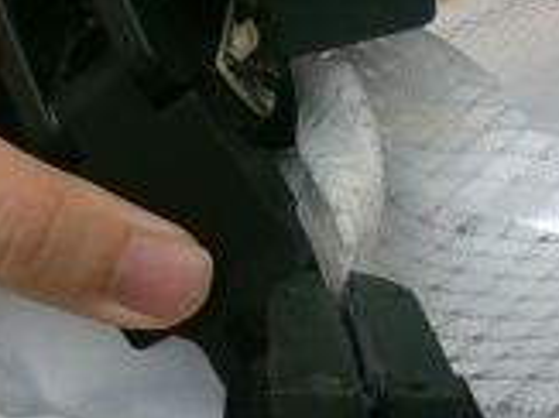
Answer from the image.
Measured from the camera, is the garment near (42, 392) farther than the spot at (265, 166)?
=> yes
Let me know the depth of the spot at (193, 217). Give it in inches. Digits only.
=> 5.1
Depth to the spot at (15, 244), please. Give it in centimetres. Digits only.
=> 11.9
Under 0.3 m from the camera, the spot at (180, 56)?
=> yes
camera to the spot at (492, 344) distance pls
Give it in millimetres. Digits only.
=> 224
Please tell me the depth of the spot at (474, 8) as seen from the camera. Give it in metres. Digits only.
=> 0.346
